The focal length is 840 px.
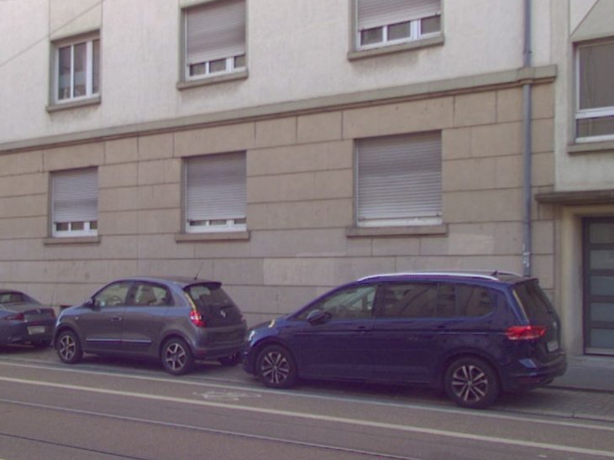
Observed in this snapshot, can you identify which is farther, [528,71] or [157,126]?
[157,126]

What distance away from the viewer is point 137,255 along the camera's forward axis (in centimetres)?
1850

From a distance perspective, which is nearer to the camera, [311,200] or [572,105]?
[572,105]

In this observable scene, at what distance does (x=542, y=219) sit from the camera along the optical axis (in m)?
14.3

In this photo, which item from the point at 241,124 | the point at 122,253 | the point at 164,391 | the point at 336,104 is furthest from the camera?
the point at 122,253

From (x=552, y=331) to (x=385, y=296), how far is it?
6.79 feet

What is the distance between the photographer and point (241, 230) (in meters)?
17.5

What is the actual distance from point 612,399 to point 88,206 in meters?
12.5

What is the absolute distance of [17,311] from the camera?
1579 centimetres

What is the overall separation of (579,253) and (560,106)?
2.31 m

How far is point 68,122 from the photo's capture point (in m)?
19.8

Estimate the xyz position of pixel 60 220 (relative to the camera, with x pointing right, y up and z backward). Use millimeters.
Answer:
(-6101, 236, -20068)

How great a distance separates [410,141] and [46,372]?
759 centimetres

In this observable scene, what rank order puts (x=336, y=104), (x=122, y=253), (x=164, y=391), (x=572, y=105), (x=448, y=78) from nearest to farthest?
(x=164, y=391)
(x=572, y=105)
(x=448, y=78)
(x=336, y=104)
(x=122, y=253)

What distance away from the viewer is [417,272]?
1254cm

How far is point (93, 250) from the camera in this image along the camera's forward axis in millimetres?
19197

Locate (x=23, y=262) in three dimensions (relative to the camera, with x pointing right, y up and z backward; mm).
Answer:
(-7125, -795, -20355)

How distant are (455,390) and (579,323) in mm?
4126

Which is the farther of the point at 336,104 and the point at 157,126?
the point at 157,126

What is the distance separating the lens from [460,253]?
14951 millimetres

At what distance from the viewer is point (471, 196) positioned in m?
14.9

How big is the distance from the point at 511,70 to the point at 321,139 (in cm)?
363

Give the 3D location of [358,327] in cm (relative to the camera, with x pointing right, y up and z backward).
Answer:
(65, -127, -1139)
